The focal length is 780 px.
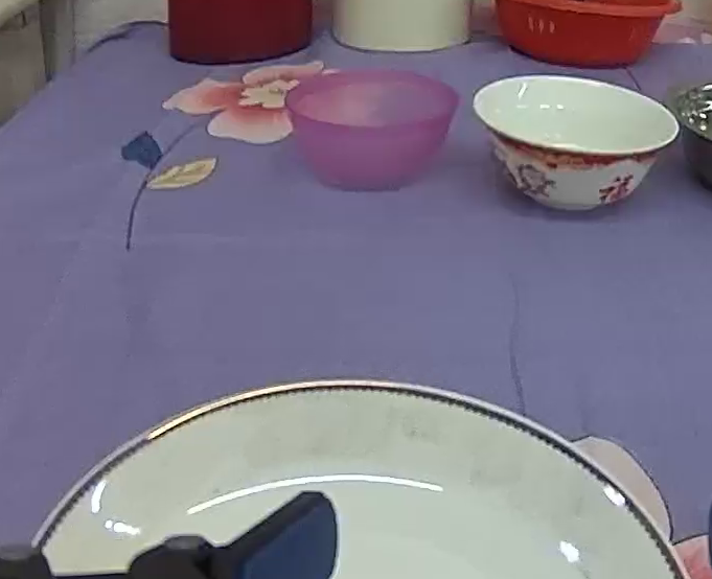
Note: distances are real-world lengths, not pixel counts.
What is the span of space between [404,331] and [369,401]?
0.358ft

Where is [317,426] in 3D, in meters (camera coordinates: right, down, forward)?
(-0.012, 0.040, 0.227)

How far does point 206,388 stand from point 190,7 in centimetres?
45.5

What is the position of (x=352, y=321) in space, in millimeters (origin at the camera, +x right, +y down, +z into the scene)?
(-1, 14, 339)

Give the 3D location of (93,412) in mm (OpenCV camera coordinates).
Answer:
(-106, 46, 295)

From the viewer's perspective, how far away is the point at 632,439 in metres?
0.273

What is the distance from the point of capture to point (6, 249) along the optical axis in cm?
39.9

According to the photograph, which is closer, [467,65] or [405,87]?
[405,87]

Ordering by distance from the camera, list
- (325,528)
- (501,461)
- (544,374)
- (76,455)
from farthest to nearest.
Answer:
(544,374), (76,455), (501,461), (325,528)

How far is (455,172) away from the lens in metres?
0.457

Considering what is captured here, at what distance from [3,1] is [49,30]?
0.221m

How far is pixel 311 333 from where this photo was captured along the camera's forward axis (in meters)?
0.332

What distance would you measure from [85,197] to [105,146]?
0.230 ft

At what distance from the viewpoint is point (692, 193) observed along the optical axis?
0.438 metres

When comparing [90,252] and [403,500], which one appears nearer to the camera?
[403,500]

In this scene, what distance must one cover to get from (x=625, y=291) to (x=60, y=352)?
0.857ft

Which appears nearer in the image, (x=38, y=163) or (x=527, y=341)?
(x=527, y=341)

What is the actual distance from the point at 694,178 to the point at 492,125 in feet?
0.519

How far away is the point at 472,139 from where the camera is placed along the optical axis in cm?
50.2

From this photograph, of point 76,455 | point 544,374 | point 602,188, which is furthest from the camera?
point 602,188

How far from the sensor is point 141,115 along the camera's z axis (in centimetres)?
54.4

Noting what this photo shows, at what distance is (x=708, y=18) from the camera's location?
2.516 feet

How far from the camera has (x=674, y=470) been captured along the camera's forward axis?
0.846 feet
